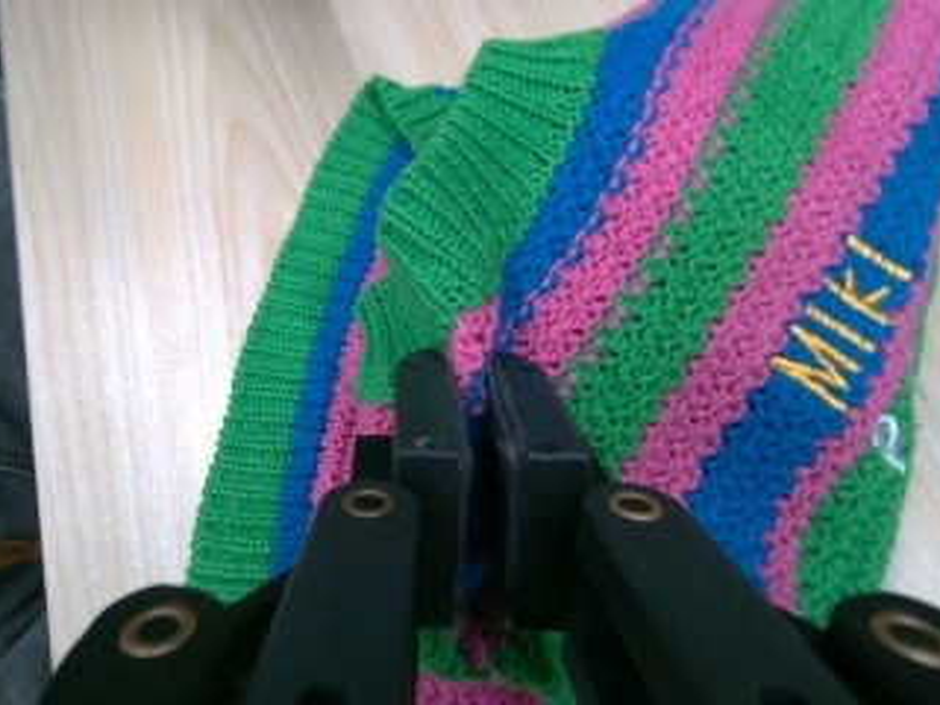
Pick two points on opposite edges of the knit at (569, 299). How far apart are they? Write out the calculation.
Real size: about 13.3 cm
Endpoints: (269, 289), (924, 312)
Apparent size = sqrt((924 - 269)^2 + (312 - 289)^2) = 655 px
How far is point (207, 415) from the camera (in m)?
0.151
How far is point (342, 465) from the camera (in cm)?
12.5
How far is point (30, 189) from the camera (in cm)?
18.6
